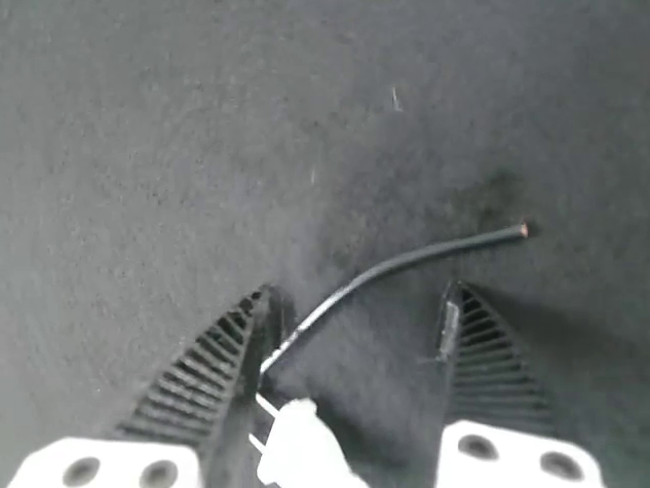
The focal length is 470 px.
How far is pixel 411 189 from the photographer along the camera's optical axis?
12.5 centimetres

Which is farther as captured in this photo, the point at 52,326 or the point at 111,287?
the point at 52,326

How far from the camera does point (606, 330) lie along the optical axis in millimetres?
106

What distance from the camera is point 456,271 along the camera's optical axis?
0.121 meters

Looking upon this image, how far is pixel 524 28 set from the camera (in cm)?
10.9

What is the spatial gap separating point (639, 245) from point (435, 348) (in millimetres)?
53

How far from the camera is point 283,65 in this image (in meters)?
0.141

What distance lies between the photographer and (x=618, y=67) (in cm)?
10.1

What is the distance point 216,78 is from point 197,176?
3.3 cm

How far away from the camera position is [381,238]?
13.0 centimetres

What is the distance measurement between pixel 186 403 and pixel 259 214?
0.073m

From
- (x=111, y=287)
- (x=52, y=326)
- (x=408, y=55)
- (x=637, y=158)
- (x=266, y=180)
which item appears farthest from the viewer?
(x=52, y=326)

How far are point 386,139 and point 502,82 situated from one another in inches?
1.24

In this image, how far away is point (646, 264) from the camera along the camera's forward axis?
10.1 centimetres

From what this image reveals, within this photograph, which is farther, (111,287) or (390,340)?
(111,287)

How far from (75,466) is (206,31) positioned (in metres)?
0.133

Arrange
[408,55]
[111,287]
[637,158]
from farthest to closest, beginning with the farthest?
[111,287]
[408,55]
[637,158]

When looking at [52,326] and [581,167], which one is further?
[52,326]

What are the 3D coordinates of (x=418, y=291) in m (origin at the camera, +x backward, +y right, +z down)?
(-0.126, 0.025, 0.013)

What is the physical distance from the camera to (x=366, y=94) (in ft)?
0.423

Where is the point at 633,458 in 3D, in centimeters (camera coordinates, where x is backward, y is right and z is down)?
(-10.4, 6.8, 4.7)

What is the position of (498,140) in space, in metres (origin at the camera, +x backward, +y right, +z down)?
(-0.114, 0.042, -0.025)

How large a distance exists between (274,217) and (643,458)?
0.365 feet
